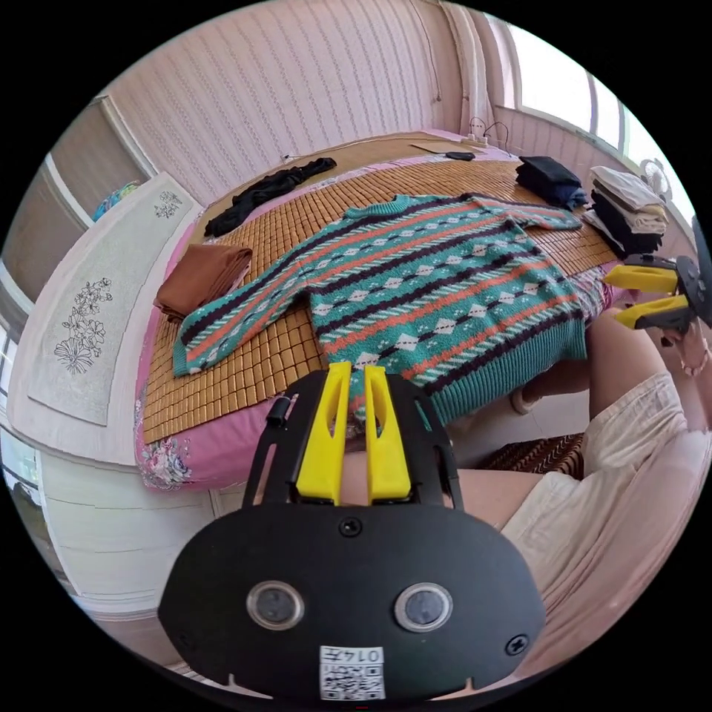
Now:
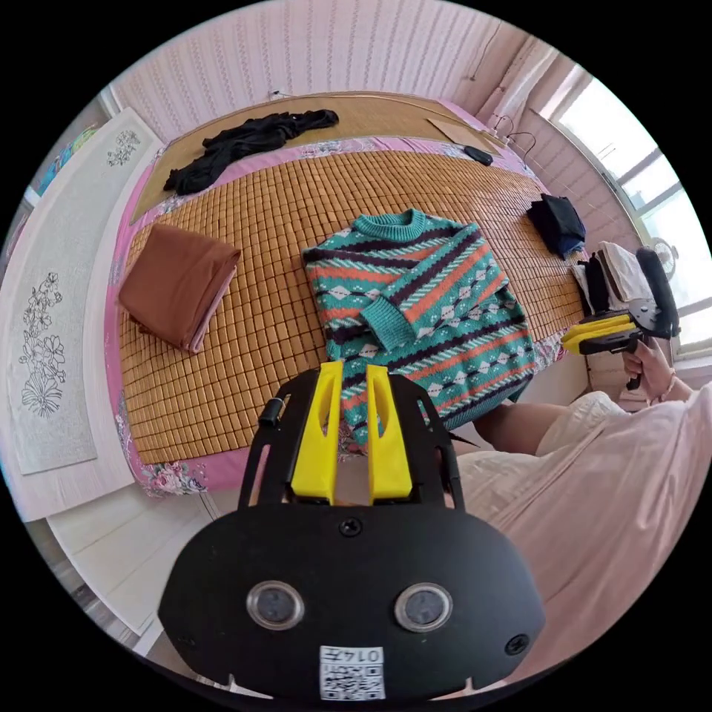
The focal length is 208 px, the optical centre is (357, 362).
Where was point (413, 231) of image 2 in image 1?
[397, 205]
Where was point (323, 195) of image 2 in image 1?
[322, 209]
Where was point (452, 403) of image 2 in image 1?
[475, 341]
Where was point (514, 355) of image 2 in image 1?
[544, 282]
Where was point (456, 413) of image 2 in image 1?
[488, 358]
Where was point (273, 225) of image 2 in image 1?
[281, 236]
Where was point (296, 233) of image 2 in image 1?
[298, 236]
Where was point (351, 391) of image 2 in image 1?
[337, 333]
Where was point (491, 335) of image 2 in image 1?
[506, 267]
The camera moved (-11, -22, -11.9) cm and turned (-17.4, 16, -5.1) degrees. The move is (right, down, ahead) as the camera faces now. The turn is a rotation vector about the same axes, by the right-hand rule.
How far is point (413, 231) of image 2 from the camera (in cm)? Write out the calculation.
In image 1: (397, 205)
Lens distortion: too large to triangulate
Estimated depth ~ 47.0 cm
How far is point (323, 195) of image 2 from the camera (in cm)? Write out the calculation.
In image 1: (322, 209)
Lens distortion: too large to triangulate
Estimated depth ~ 49.8 cm
